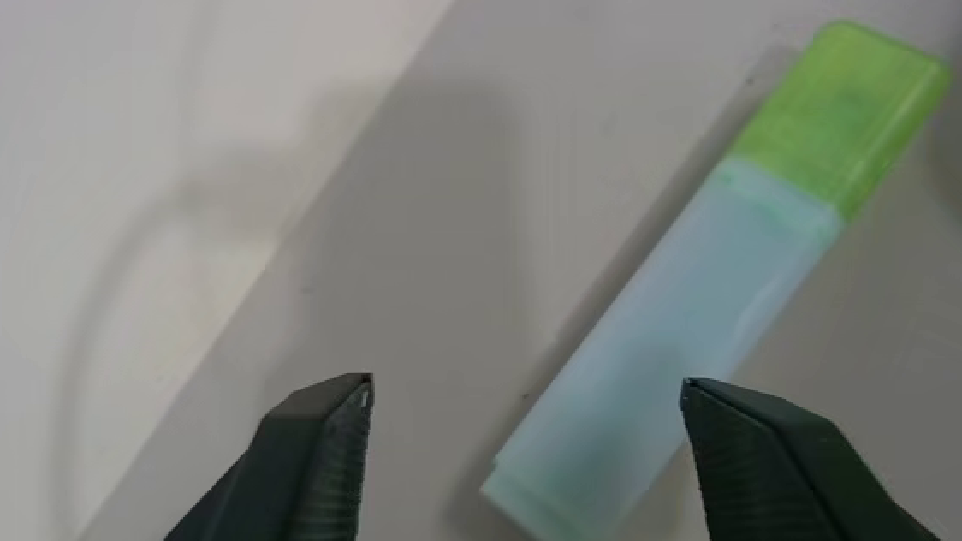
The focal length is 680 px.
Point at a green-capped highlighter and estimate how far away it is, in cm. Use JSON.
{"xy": [709, 291], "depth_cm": 11.7}
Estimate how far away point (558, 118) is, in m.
0.15
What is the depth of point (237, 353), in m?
0.16
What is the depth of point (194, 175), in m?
0.17
